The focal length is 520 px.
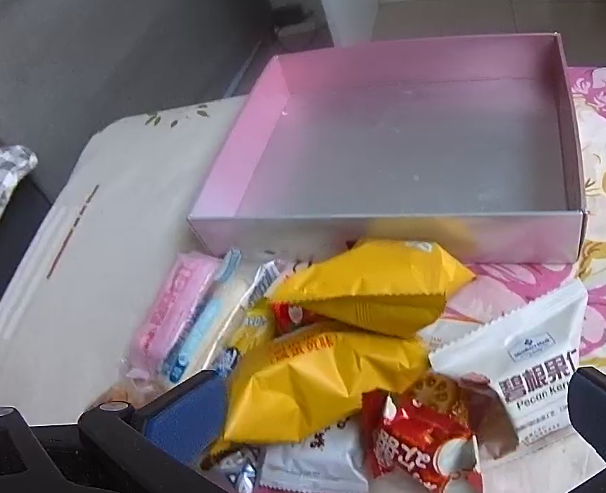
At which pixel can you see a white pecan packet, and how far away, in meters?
(526,367), 0.203 meters

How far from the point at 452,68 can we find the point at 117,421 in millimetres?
404

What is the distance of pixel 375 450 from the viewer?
9.05 inches

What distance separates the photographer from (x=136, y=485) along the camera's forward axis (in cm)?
7.2

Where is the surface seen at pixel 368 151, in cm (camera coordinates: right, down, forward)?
(4.9, -7.3, 40.0)

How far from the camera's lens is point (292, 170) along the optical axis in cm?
41.4

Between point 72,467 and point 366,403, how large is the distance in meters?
0.174

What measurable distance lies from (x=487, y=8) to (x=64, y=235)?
3.406 ft

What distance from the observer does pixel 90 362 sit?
0.363m

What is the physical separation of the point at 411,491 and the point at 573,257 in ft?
0.534

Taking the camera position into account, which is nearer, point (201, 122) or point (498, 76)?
point (498, 76)

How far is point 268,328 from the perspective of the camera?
0.999ft

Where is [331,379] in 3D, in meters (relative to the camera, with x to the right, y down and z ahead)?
(0.012, 0.061, 0.235)

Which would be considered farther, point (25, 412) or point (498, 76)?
point (498, 76)

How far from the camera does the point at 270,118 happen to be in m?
0.449

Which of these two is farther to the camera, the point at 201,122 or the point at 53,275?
the point at 201,122

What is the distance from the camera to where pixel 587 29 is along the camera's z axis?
0.936 metres

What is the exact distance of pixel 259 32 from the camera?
114.6cm
